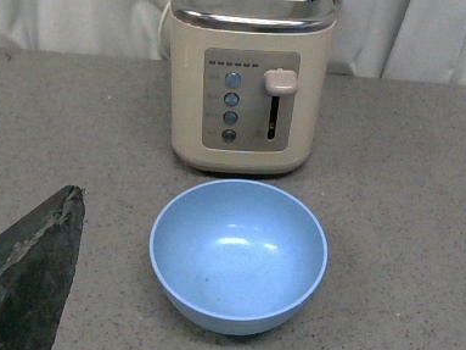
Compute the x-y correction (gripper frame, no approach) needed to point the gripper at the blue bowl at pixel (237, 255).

left by 0.3 inches, down by 10.0 inches

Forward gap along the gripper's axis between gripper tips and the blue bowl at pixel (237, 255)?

9.0 inches

